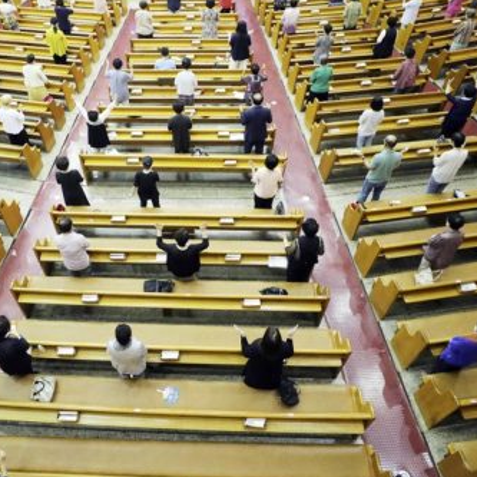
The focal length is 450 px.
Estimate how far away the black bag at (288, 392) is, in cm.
472.7
